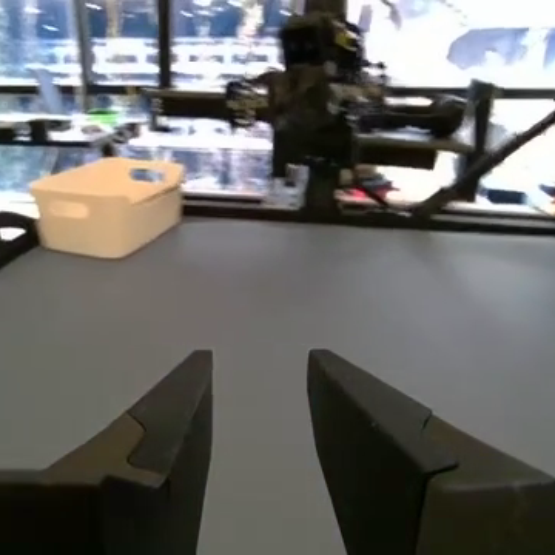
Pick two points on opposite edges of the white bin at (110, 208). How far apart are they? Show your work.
Physical size ≈ 19.2 cm
Opposite edges: (39, 208), (181, 208)
Size in pixels = 181 - 39 = 142 px
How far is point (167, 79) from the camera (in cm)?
128.9
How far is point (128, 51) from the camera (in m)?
3.267
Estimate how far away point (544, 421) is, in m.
0.333
